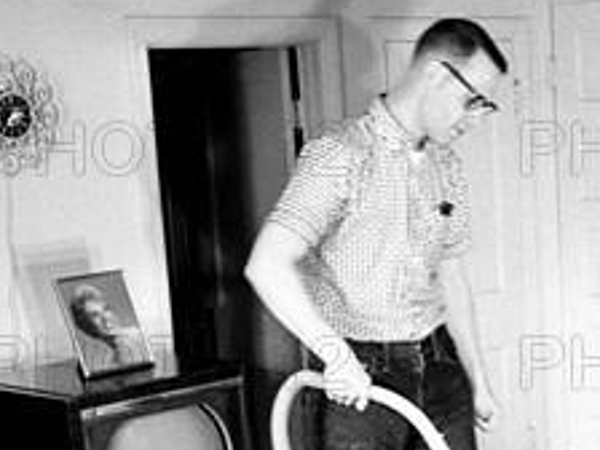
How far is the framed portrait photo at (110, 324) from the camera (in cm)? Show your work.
Edges: (87, 273), (119, 373)
Physical span: about 26.8 cm
Apparent span = sqrt((119 - 87)^2 + (373 - 273)^2) = 105 px
Focal length: about 1650 px
Distance = focal length * physical span / apparent span = 1650 * 26.8 / 105 = 421.1 cm
